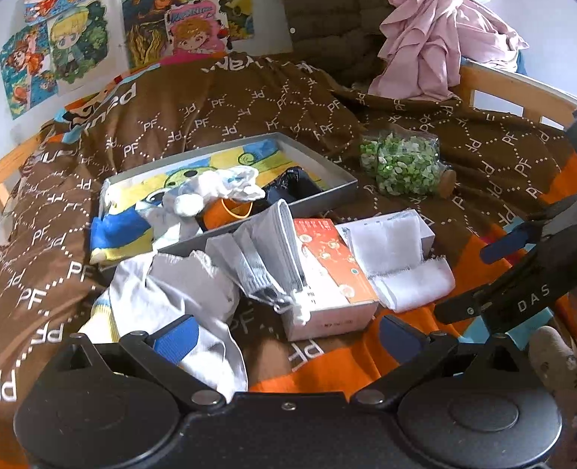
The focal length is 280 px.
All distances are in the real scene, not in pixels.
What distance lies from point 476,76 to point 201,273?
27.80 inches

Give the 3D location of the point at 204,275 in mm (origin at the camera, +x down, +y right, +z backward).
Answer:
(33, -70, -222)

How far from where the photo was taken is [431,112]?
0.491 meters

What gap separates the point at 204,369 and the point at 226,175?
0.231 metres

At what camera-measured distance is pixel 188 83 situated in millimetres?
596

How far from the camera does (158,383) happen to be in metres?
0.063

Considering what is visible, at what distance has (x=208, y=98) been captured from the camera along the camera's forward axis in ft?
1.936

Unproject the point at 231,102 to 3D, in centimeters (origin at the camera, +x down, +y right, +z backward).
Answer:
(-31.5, -13.4, -60.4)

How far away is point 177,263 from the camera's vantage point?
237mm

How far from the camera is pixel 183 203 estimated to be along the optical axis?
0.290 m

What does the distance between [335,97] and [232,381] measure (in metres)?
0.686

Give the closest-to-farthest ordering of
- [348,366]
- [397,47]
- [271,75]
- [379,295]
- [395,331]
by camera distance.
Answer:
[395,331]
[348,366]
[379,295]
[397,47]
[271,75]

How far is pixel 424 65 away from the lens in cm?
51.3

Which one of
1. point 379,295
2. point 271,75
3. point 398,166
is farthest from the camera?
point 271,75

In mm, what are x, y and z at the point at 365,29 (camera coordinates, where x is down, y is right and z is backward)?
(-598, 221, -632)

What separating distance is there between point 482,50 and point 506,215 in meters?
0.493

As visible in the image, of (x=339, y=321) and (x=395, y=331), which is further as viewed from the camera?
(x=339, y=321)

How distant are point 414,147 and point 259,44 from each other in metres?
0.963

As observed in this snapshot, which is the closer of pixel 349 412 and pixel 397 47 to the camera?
pixel 349 412

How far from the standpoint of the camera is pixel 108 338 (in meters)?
0.167

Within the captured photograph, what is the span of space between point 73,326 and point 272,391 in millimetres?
197

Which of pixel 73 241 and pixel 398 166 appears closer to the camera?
pixel 73 241

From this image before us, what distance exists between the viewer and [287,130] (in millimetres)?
582
